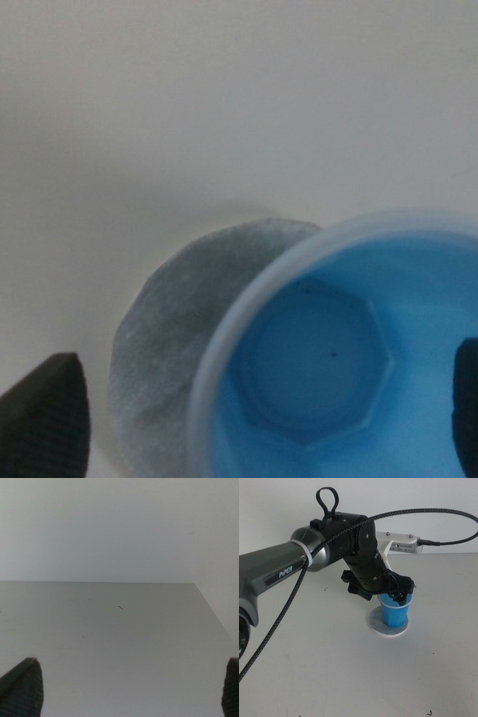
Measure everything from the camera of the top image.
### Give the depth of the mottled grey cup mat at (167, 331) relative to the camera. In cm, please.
I'd say 17.7cm.

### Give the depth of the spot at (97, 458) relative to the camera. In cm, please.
I'd say 17.6cm.

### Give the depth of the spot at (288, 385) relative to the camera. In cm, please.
I'd say 18.5cm.

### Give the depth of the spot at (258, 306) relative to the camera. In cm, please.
I'd say 18.4cm.

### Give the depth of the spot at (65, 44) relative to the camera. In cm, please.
I'd say 18.0cm.

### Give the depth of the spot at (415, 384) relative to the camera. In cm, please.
I'd say 19.1cm.

